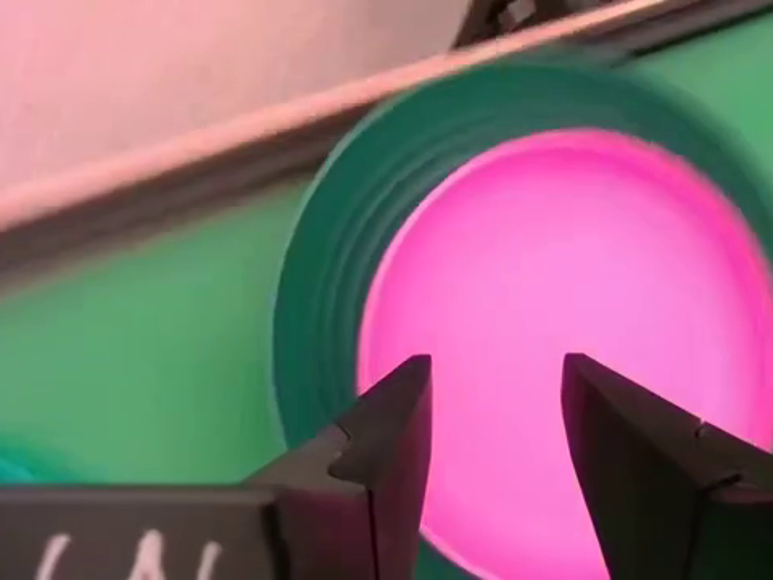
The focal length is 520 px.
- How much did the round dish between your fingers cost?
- I can't tell its price from a photo.
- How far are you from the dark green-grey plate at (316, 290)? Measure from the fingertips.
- 10.8 cm.
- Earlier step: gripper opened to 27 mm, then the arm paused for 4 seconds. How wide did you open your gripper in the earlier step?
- I opened my gripper to 27 mm.
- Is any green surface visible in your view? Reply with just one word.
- Yes
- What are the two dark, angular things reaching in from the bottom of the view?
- They are the fingers of my gripper.
